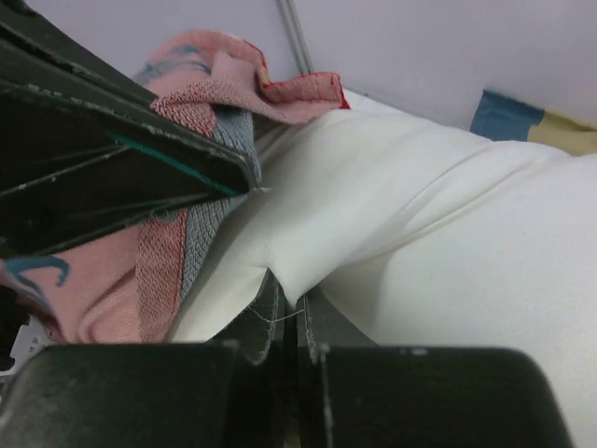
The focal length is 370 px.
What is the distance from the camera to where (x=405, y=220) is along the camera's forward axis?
13.2 cm

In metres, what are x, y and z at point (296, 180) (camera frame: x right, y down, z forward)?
(0.000, -0.019, 0.157)

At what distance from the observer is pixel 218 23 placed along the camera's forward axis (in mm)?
749

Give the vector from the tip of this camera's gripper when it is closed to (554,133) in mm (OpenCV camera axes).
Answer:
(422, -169, 439)

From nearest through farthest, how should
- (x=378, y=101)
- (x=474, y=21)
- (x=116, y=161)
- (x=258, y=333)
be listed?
(x=258, y=333), (x=116, y=161), (x=474, y=21), (x=378, y=101)

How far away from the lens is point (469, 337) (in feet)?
0.384

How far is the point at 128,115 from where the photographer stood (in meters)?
0.098

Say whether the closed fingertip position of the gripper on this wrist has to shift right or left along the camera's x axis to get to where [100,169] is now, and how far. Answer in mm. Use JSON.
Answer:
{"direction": "left", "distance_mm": 56}

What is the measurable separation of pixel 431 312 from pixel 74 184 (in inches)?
4.80

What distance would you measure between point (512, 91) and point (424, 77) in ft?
0.557

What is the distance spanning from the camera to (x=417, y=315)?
0.126m

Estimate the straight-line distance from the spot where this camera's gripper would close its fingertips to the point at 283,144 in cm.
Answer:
6.4

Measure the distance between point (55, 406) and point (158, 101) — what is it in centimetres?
9.5

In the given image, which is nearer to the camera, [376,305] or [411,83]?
[376,305]

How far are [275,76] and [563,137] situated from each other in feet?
2.109

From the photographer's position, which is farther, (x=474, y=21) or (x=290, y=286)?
(x=474, y=21)

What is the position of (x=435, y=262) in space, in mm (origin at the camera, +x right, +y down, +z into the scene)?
(49, 13, 128)

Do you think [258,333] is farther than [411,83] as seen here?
No

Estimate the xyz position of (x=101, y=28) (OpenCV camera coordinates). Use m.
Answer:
(-0.328, -0.330, 0.605)

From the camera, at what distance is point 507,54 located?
0.576m

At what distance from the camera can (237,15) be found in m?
0.768

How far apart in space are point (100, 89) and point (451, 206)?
0.119 m

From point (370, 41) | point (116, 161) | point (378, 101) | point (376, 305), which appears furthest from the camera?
point (378, 101)

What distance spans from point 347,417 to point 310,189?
0.408 ft

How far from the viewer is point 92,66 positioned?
0.105 meters

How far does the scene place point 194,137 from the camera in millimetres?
106

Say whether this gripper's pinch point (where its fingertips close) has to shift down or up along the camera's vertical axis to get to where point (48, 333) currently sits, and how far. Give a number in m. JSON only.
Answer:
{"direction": "down", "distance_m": 0.106}
